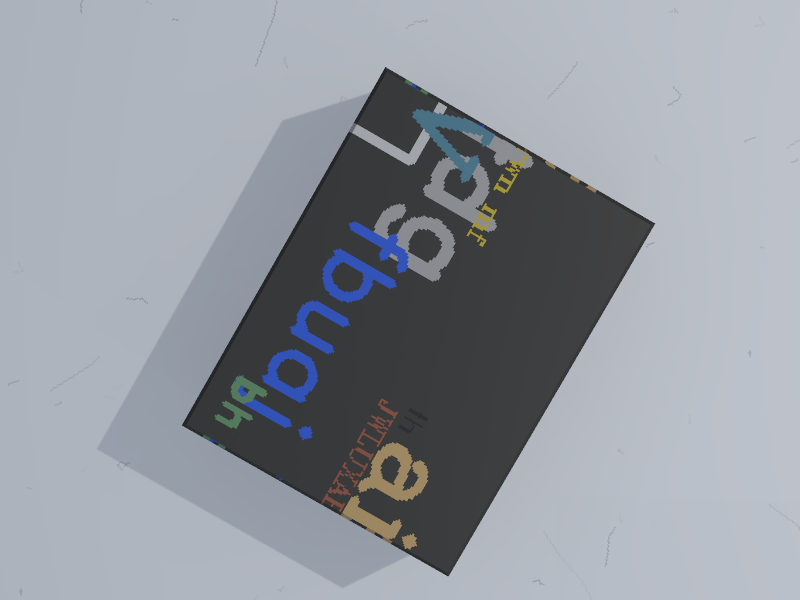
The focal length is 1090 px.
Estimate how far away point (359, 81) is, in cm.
24.3
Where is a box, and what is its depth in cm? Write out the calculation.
Location: (417, 322)
Opposite edges: (316, 501), (520, 145)
Size in the image = √((520 − 316)² + (501 − 145)²) = 410 px
Physical size ≈ 8.2 cm
Distance = focal length × physical size / size in the image = 1090 × 8.2 / 410 = 21.8 cm
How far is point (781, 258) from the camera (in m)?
0.245
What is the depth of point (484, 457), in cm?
21.8
